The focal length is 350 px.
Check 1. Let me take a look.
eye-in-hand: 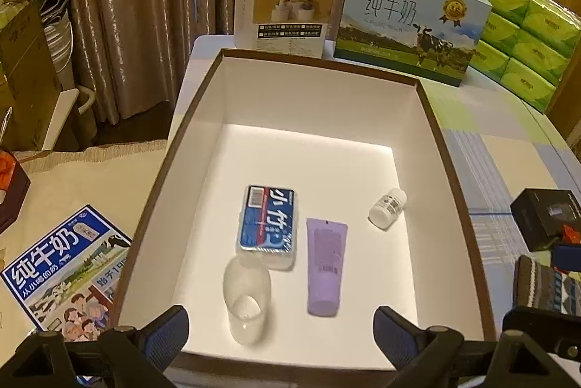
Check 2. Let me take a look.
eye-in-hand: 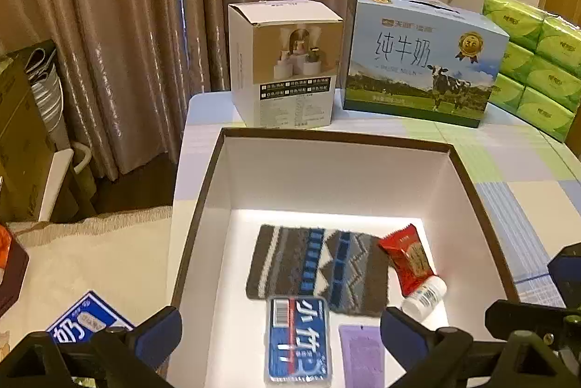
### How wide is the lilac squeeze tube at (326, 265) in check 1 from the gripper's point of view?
Best guess: 3.4 cm.

